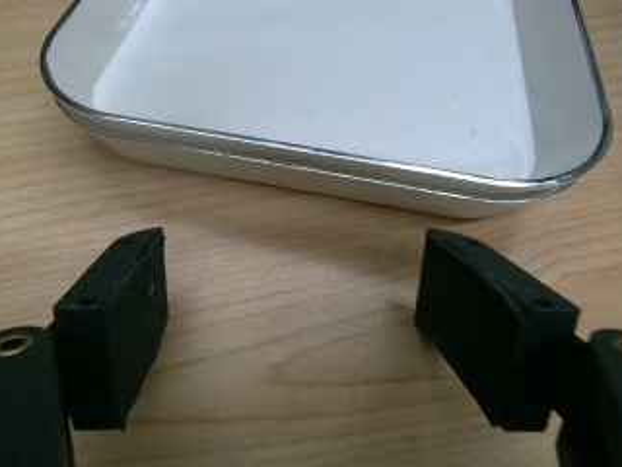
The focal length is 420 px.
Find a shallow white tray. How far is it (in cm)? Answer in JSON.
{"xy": [345, 88], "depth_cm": 14.8}
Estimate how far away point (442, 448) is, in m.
0.098
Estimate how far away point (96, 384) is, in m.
0.067
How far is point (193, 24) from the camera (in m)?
0.164
